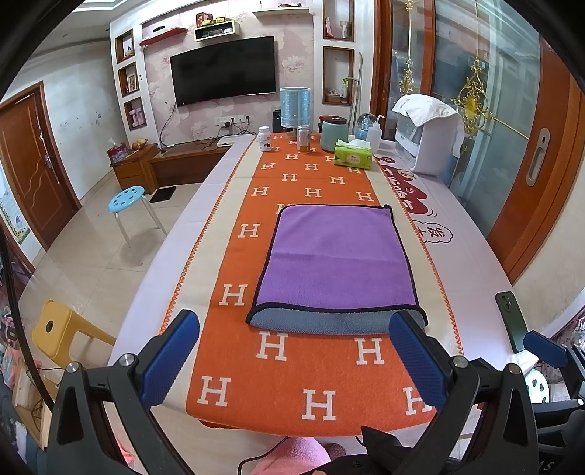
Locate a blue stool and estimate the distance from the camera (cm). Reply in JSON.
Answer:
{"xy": [127, 195], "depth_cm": 126.7}

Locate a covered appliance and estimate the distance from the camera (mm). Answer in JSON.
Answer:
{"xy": [429, 135], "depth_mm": 631}

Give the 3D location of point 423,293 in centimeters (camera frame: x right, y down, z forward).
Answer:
(25.2, 10.5, 37.4)

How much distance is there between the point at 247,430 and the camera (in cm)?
22.9

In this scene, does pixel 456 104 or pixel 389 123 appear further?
pixel 389 123

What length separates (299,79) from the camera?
1.85 metres

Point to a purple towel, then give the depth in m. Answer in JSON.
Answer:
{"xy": [335, 260], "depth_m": 0.438}

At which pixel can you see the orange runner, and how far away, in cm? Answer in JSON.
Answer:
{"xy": [293, 378], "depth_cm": 27.6}

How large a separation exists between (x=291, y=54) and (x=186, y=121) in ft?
4.42

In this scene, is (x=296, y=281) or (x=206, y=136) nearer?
(x=296, y=281)

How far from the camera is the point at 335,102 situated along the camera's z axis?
195.6cm

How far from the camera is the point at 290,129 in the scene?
97.3 centimetres

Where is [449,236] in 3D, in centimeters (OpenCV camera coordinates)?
(41.9, -0.9, 50.0)

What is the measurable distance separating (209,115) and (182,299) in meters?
2.38

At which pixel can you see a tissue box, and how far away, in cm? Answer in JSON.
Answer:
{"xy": [354, 155], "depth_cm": 73.0}

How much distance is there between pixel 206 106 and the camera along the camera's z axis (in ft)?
6.69

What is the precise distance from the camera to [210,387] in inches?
10.22

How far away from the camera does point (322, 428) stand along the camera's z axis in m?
0.22

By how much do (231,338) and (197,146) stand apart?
7.607 feet

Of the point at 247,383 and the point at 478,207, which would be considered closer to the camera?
the point at 247,383

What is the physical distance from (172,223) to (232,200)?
1451 millimetres

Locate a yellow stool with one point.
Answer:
[57, 330]

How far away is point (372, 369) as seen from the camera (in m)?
0.28
